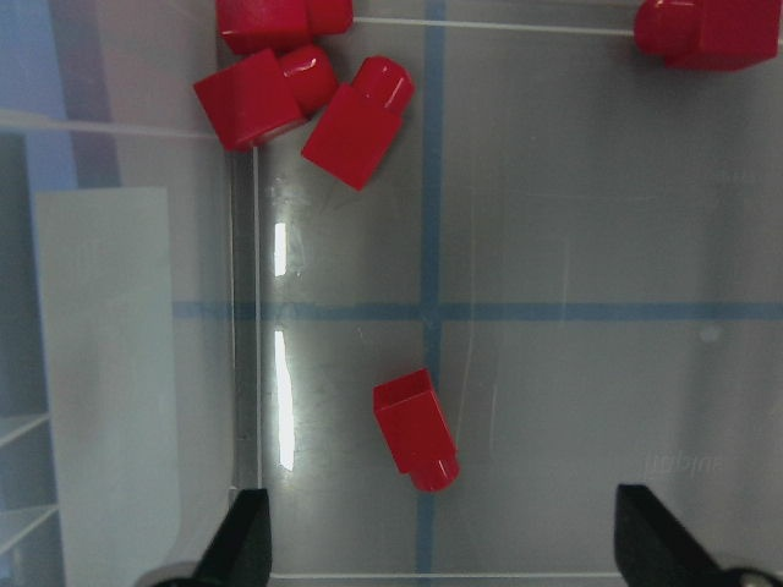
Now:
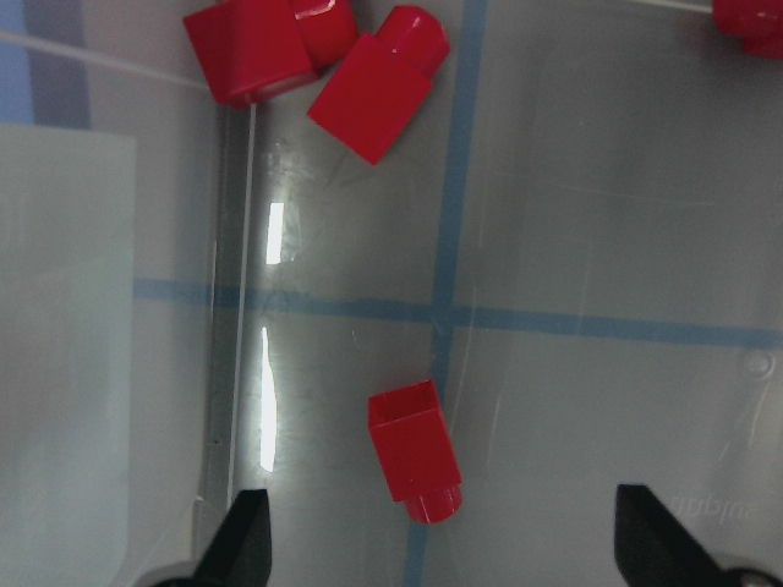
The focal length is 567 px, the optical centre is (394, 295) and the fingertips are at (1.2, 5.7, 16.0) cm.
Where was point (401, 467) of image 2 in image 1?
[404, 443]
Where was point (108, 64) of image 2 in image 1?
[142, 133]
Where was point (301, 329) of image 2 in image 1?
[310, 334]
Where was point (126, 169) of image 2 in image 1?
[160, 213]
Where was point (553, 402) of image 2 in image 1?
[536, 380]
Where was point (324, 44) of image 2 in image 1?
[310, 94]
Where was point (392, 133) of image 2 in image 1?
[371, 164]
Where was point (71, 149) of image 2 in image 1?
[123, 203]
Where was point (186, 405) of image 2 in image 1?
[217, 406]
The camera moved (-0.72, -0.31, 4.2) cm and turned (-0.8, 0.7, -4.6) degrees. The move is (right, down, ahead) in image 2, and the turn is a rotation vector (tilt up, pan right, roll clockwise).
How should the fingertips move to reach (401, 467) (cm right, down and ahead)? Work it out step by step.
Same point in image 1: (404, 443)
Lens distortion: small
Corrected for the turn = (404, 443) rotated by (0.8, -0.7, 4.6) degrees = (386, 435)
Parallax in y = 435 - 467 = -32 px
Pixels from centre = 435 - 295 = 140 px
Depth = (focal length × move down - pixels from centre × move ahead) / parallax = (567 × (-0.31) - 140 × 4.2) / (-32) = (-175.77 - 588) / (-32) = -763.77 / (-32) = 23.9 cm
Right of the camera = (x - centre x) × depth / focal length = (401 - 394) × 23.9 / 567 = 0.3 cm
Down from the camera = (y - centre y) × depth / focal length = (467 - 295) × 23.9 / 567 = 7.3 cm
From the fingertips = (right, down, depth) - fingertips = (0.3, 7.3, 23.9) - (1.2, 5.7, 16.0) = (-0.9, 1.6, 7.9) cm
Between the fingers? no
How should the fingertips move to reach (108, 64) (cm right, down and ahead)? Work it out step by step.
Same point in image 1: (142, 133)
Lens distortion: small
Corrected for the turn = (142, 133) rotated by (0.8, -0.7, 4.6) degrees = (147, 103)
Parallax in x = 147 - 108 = 39 px
Pixels from centre = 147 - 394 = -247 px
Depth = (focal length × move right - pixels from centre × move ahead) / parallax = (567 × (-0.72) - (-247) × 4.2) / 39 = (-408.24 - (-1037.4)) / 39 = 629.16 / 39 = 16.1 cm
Right of the camera = (x - centre x) × depth / focal length = (108 - 394) × 16.1 / 567 = -8.1 cm
Down from the camera = (y - centre y) × depth / focal length = (64 - 295) × 16.1 / 567 = -6.6 cm
From the fingertips = (right, down, depth) - fingertips = (-8.1, -6.6, 16.1) - (1.2, 5.7, 16.0) = (-9.3, -12.3, 0.1) cm
Between the fingers? no
